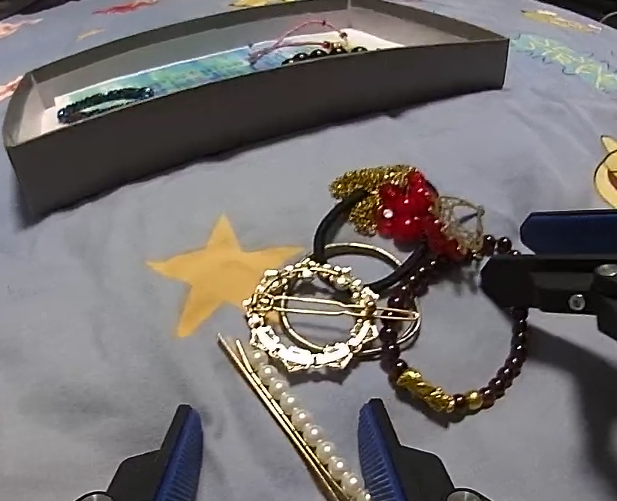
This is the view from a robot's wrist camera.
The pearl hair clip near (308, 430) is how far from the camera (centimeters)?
~11.0 centimeters
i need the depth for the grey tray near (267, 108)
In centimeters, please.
~20.9 centimeters
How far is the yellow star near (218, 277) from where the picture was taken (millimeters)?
~149 millimeters
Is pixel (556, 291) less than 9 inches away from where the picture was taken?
yes
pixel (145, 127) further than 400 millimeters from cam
no
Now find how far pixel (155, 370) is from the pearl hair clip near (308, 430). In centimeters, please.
~4.6 centimeters
